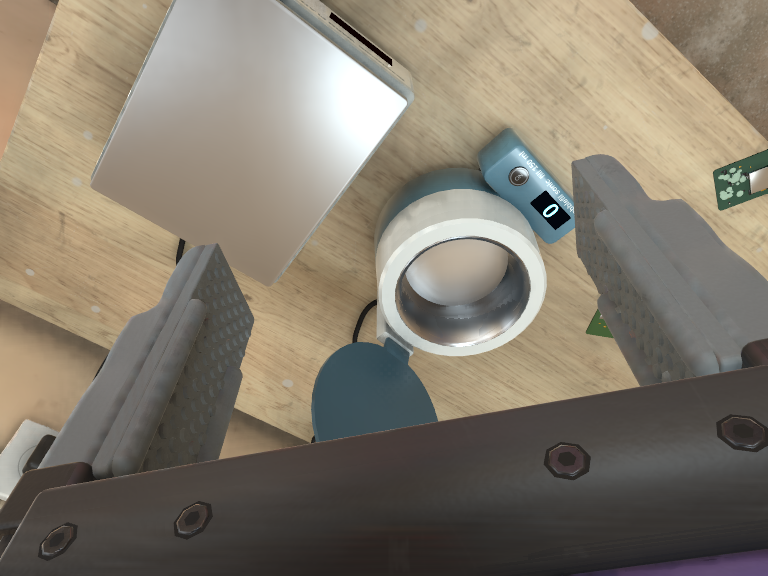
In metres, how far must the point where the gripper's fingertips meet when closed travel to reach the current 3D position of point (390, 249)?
0.328

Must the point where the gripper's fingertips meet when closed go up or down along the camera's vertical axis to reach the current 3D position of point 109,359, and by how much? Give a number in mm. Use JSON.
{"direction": "down", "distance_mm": 26}

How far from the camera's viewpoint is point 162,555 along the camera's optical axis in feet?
0.203

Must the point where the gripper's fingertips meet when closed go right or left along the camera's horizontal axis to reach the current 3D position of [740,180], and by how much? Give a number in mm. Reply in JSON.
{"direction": "right", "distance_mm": 344}

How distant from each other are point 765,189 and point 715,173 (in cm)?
5.7

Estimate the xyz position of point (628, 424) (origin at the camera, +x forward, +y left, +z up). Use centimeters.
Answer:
(6.1, -2.7, -1.5)

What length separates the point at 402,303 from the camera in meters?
0.508

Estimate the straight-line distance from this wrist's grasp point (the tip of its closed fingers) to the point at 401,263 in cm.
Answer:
32.1

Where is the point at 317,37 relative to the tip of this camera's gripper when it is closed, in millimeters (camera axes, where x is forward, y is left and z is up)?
(235, 51, 165)

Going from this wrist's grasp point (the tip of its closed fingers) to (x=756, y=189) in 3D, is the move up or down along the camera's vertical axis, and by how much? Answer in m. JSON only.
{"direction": "up", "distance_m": 0.086}

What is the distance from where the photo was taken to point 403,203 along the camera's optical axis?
51.2cm

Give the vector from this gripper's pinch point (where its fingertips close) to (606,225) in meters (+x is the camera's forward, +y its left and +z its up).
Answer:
(-0.040, -0.041, 0.001)

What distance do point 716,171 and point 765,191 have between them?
60mm

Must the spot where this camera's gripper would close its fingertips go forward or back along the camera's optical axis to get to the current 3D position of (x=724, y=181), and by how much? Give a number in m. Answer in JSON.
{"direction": "forward", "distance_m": 0.389}

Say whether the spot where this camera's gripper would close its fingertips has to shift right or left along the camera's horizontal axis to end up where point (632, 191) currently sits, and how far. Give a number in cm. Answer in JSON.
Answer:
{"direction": "right", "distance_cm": 5.0}

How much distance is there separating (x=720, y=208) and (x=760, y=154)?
0.060m

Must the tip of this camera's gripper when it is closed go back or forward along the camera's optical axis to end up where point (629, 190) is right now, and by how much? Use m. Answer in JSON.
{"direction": "back", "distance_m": 0.033}

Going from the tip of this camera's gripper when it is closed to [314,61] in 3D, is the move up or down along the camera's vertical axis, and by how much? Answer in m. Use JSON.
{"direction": "up", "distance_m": 0.152}

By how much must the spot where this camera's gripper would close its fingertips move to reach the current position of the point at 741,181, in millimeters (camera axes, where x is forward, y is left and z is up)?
(387, -346, 93)

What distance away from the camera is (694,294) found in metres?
0.089
